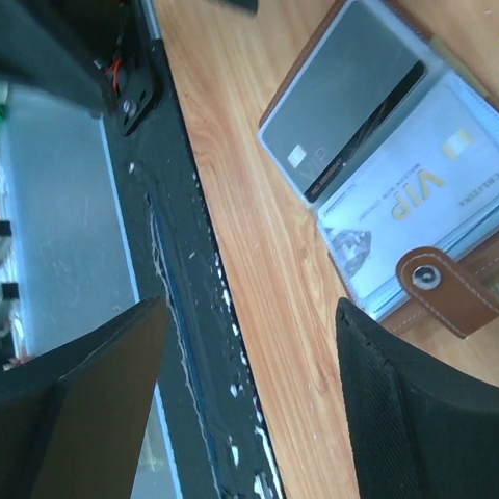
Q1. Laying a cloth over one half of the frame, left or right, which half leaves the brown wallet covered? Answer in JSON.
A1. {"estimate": "right"}

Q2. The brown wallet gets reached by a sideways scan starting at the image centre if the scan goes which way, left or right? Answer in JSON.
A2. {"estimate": "right"}

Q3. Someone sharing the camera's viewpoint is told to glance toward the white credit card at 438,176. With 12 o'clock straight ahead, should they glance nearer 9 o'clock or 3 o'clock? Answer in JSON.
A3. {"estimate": "3 o'clock"}

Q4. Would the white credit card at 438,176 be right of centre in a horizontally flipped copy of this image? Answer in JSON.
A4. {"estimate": "no"}

